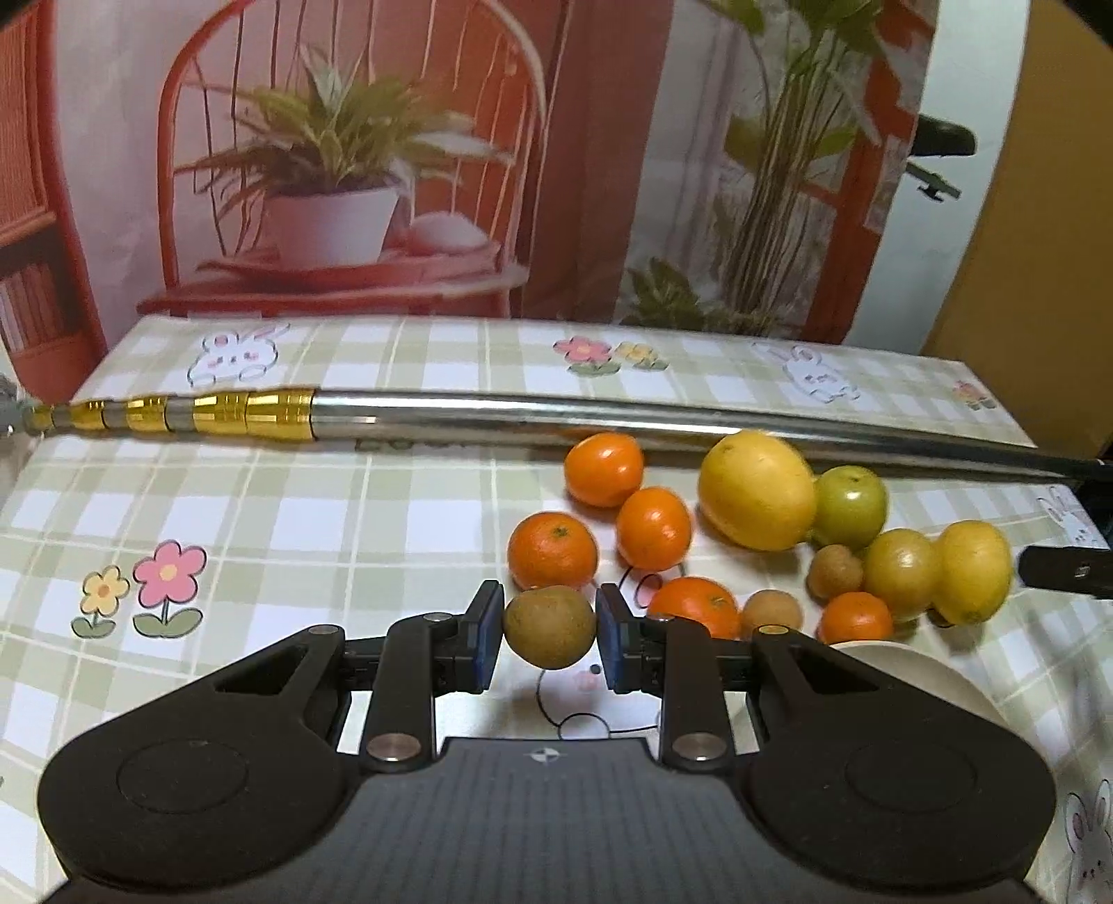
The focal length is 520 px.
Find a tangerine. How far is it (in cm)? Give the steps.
Pixel: (554, 550)
Edges: (507, 551), (598, 550)
Size in pixels = √((598 − 507)² + (551 − 550)²) = 91 px
Real size ≈ 3.6 cm
Distance = focal length × real size / size in pixels = 520 × 3.6 / 91 = 20.6 cm
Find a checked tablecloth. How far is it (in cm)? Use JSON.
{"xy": [279, 529], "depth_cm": 21.3}
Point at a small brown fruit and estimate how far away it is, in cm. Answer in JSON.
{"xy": [550, 626], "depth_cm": 13.0}
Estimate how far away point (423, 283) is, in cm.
50.2
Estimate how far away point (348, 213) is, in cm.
43.2
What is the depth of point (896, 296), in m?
0.817
